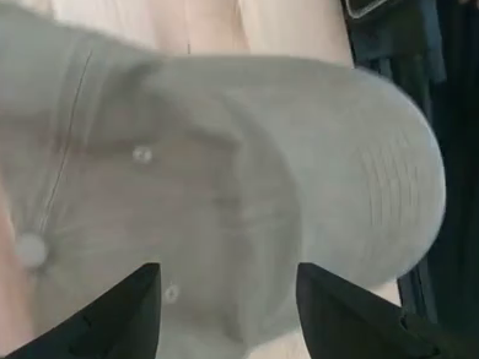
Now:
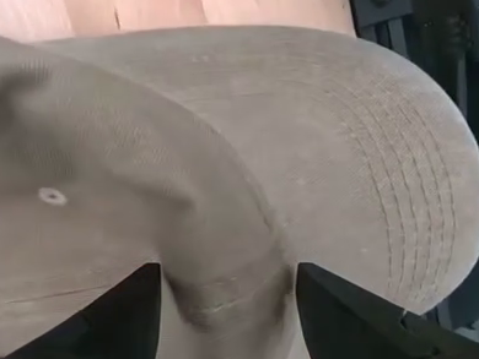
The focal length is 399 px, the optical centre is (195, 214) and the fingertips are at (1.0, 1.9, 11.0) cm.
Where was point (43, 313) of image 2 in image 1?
[118, 243]
